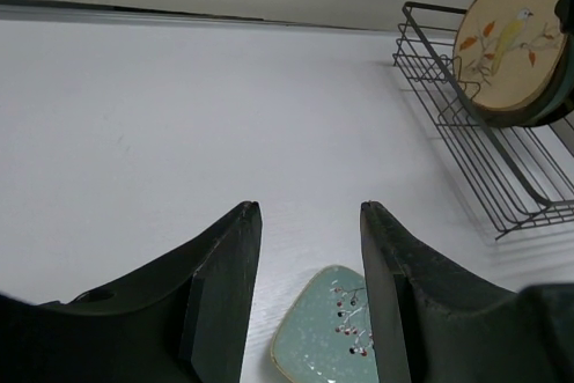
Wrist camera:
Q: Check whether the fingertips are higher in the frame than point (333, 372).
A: yes
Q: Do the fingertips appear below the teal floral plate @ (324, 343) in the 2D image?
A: no
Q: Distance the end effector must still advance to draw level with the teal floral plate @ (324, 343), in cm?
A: 5.2
